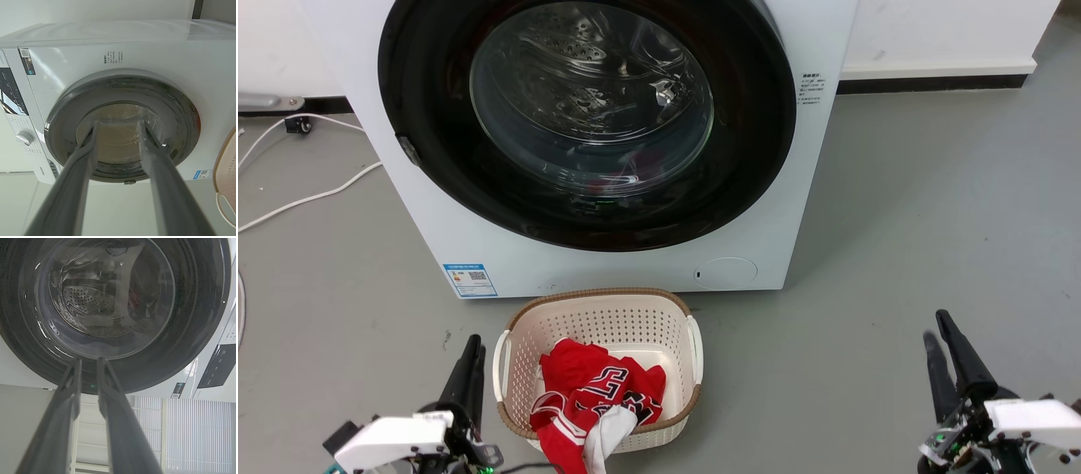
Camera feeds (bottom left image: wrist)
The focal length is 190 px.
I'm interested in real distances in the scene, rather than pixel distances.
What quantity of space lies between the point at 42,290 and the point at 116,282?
17.9cm

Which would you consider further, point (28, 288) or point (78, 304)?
point (78, 304)

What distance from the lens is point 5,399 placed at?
2.854 ft

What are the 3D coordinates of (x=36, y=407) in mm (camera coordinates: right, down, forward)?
(-578, 366, 1251)

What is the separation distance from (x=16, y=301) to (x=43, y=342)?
11.5cm

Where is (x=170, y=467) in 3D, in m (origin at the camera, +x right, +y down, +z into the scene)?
(0.466, 0.991, 1.728)

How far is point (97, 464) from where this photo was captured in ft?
5.772

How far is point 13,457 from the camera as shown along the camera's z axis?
97.5 cm

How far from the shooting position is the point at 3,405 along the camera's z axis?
0.852 m

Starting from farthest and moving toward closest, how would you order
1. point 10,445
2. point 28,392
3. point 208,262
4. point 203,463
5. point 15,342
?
point 203,463 → point 28,392 → point 10,445 → point 15,342 → point 208,262

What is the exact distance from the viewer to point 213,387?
0.605 m

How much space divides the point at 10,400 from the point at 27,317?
70.7 cm

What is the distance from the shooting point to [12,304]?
0.373 meters

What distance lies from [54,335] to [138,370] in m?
0.232

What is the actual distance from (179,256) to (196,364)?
0.287 m

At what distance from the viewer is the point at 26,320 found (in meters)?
0.401

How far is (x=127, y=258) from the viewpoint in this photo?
399mm

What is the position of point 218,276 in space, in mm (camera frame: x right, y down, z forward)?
(182, -145, 356)

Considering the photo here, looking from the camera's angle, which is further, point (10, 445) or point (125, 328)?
point (10, 445)

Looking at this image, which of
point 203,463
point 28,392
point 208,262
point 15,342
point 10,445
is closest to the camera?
point 208,262

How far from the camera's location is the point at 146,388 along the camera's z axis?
50.1 centimetres

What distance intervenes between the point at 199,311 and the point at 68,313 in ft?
1.003
